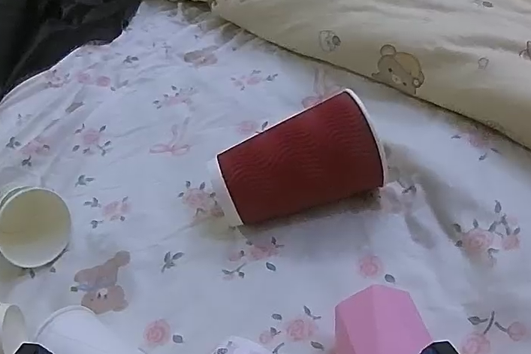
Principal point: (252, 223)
quick one: x, y, z of the dark red cup from the camera in mm? axes x right, y down, z forward. 63, -46, 343
